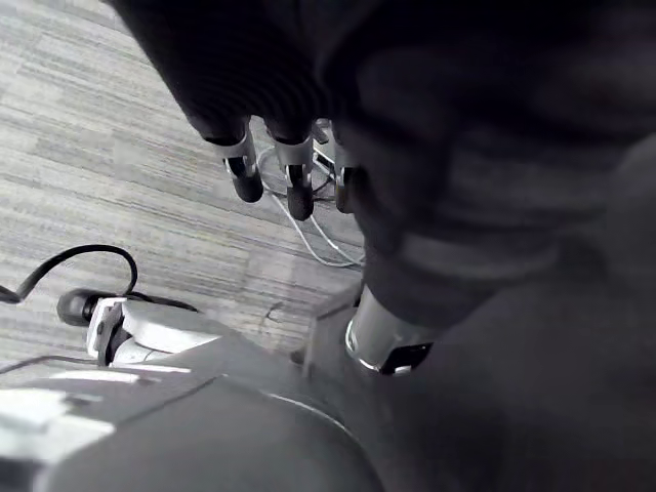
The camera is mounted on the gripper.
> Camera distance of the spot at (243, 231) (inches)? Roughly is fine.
26 inches
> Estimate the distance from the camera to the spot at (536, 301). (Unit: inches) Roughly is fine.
5 inches
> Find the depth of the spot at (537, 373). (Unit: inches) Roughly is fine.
5 inches
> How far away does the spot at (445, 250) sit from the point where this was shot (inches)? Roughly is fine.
3 inches
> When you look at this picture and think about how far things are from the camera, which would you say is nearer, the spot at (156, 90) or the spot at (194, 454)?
the spot at (194, 454)
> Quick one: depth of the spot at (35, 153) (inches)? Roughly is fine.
22 inches
